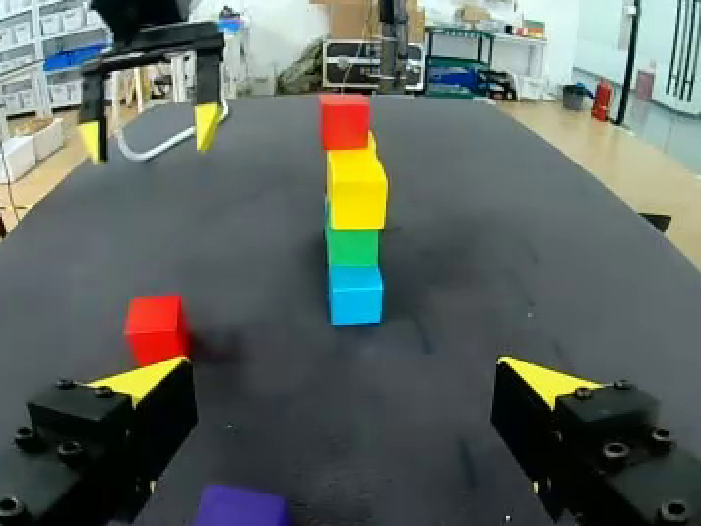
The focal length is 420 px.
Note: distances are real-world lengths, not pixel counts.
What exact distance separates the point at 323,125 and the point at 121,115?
4049mm

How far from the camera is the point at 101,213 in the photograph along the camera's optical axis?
359mm

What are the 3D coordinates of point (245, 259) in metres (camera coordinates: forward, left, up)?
(0.308, 0.079, 0.002)

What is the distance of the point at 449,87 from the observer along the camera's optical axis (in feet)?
12.92

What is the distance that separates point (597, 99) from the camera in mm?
3849

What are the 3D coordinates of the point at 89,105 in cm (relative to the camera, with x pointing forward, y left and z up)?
(28.4, 22.3, 12.7)

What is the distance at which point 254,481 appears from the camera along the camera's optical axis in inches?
6.55

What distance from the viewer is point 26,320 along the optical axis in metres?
0.23

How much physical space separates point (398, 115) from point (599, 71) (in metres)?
4.75

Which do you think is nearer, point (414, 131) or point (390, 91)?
point (414, 131)

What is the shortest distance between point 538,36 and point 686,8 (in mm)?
1952

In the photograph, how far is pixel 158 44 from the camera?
283 mm

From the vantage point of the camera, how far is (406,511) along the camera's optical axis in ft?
0.52

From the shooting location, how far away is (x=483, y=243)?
33.4 centimetres

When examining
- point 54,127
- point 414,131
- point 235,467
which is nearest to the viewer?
point 235,467

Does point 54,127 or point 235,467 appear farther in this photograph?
point 54,127

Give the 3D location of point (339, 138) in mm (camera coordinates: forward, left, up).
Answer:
(250, 7, 77)

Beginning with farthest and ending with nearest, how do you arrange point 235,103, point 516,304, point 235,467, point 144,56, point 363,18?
point 363,18, point 235,103, point 144,56, point 516,304, point 235,467

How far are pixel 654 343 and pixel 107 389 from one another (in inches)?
12.04

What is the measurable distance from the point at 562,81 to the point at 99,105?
5.45 metres

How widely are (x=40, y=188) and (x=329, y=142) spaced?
274.9 centimetres

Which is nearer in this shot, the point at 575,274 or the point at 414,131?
the point at 575,274

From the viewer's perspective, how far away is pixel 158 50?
29.0cm
